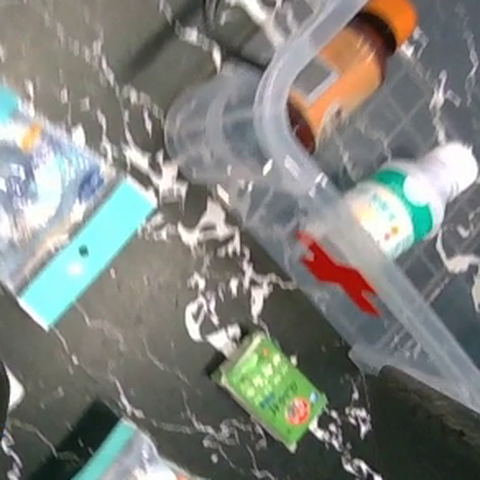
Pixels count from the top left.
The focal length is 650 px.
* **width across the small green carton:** 35 millimeters.
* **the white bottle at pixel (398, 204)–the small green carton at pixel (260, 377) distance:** 115 millimeters.
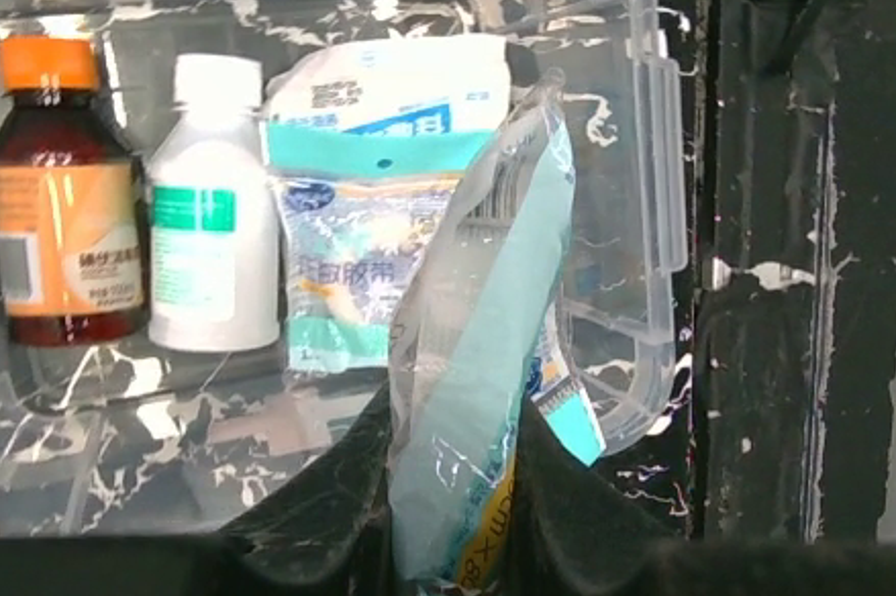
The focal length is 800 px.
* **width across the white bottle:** 40 millimeters.
